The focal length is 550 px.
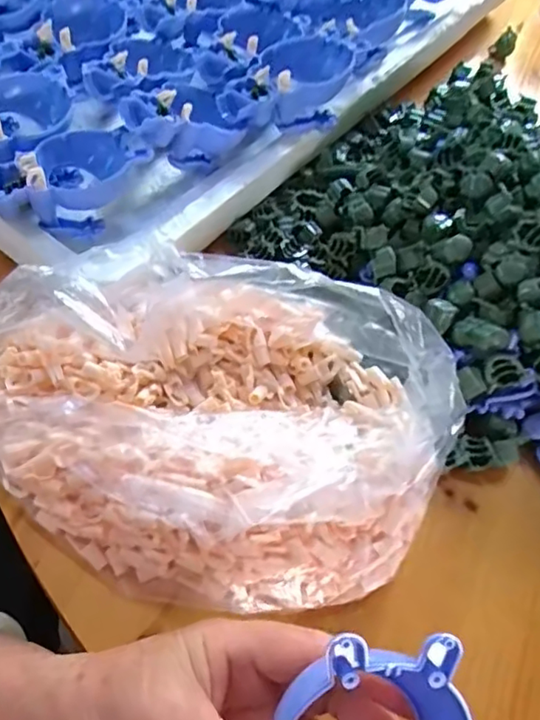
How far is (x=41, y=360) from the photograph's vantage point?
0.901 feet

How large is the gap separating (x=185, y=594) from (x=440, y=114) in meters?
0.38

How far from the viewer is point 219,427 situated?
280 mm

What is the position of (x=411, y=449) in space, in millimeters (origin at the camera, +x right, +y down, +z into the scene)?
(64, 47, 295)

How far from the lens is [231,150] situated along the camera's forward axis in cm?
38.5

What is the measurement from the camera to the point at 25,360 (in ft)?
0.89

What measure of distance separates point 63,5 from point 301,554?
1.349ft

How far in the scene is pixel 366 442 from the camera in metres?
0.30

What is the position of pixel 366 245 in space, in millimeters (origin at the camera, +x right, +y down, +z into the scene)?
(51, -67, 370)

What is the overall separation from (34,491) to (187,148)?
231 millimetres

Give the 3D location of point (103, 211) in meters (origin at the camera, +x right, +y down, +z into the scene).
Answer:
(-0.107, -0.090, 0.336)

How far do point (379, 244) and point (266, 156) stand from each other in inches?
3.72

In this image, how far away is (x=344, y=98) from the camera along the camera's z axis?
442 mm

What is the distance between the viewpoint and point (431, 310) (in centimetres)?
35.3

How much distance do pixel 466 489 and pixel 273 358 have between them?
127mm

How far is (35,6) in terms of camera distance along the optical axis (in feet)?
1.26

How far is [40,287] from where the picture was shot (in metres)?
0.26
